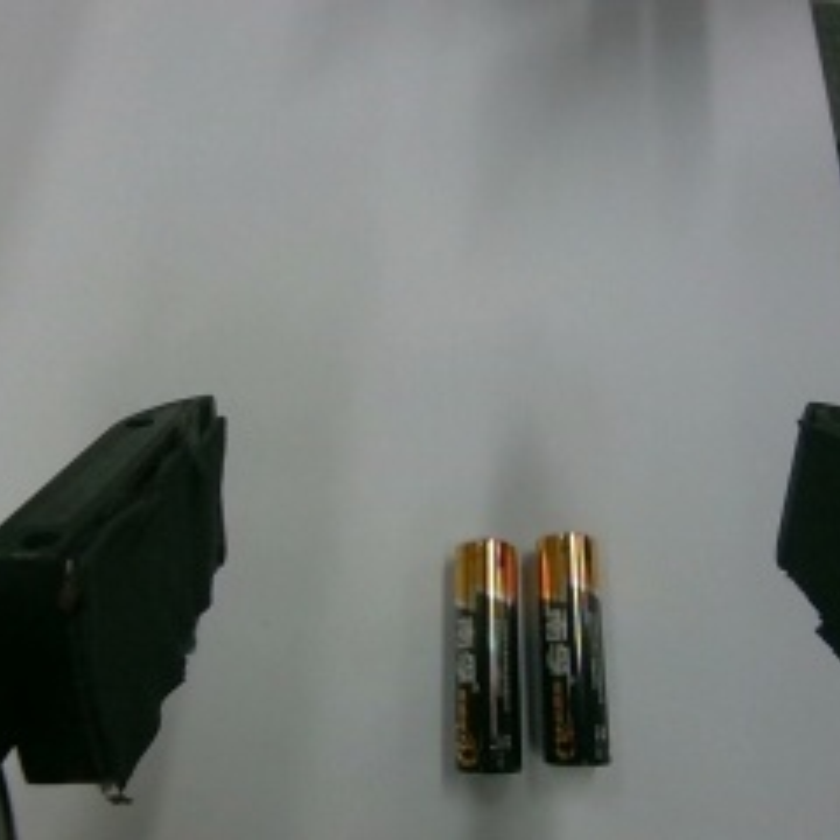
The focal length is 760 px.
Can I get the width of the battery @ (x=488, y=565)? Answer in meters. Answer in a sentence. The battery @ (x=488, y=565) has a width of 0.013 m.
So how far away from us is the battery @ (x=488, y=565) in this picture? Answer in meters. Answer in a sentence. From where the picture was taken, the battery @ (x=488, y=565) is about 0.173 m away.
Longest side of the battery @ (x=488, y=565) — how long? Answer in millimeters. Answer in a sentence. Lengthwise, the battery @ (x=488, y=565) comes in at around 49 mm.
